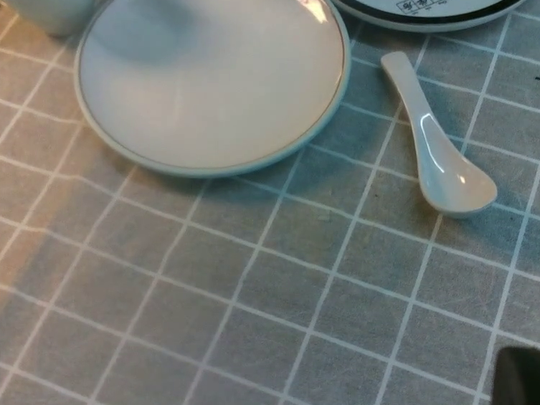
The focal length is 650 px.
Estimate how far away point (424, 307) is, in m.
0.374
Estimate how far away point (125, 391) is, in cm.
35.6
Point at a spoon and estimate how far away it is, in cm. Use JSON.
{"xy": [458, 186], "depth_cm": 39.6}
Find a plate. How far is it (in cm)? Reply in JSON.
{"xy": [213, 59], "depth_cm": 44.9}
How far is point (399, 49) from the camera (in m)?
0.458
